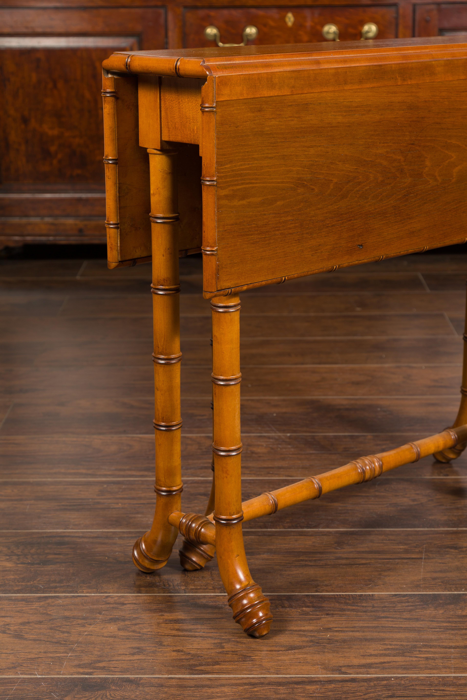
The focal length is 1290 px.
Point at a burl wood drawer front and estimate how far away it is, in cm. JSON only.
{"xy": [286, 24], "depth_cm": 283.3}
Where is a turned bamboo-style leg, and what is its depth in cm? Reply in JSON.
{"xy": [164, 362], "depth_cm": 177.2}
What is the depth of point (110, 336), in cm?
261.5
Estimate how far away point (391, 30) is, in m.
2.876
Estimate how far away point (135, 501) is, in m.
2.001
